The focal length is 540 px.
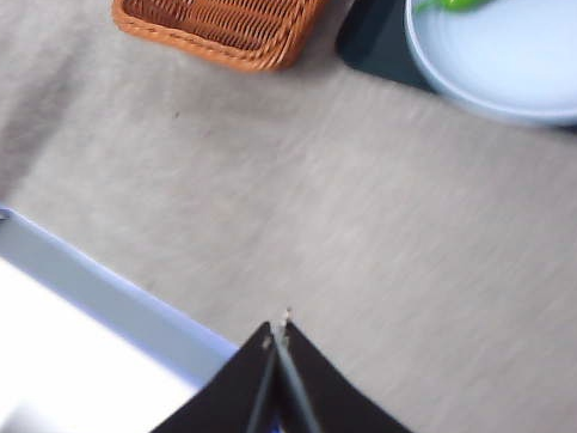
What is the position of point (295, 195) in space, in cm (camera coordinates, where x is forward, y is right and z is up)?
(41.6, 0.6, 1.6)

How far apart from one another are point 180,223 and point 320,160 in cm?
13.0

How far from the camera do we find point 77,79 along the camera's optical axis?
558 mm

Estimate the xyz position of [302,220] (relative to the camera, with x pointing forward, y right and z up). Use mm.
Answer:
(408, 11, -3)

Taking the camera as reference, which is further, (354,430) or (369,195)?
(369,195)

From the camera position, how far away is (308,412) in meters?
0.087

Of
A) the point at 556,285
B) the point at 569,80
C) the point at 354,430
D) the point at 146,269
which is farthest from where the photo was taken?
the point at 146,269

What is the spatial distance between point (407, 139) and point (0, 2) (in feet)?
1.794

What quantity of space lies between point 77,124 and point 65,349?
221 mm

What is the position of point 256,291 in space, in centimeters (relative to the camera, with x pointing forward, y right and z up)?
(40.5, -2.4, -5.7)

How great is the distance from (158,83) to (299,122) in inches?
6.29

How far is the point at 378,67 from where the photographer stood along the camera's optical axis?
41.9 centimetres

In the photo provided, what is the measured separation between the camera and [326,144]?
420 millimetres

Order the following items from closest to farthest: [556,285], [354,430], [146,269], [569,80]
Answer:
[354,430]
[556,285]
[569,80]
[146,269]

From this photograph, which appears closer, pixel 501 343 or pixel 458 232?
pixel 501 343

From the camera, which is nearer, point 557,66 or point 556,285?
point 556,285

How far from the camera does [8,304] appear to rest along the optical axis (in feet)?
1.640

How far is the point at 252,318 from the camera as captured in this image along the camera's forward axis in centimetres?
39.8

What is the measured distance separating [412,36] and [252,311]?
22.8 centimetres

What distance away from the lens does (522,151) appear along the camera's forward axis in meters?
0.362

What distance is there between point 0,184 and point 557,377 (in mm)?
529

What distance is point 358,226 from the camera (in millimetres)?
389

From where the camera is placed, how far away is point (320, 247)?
395mm
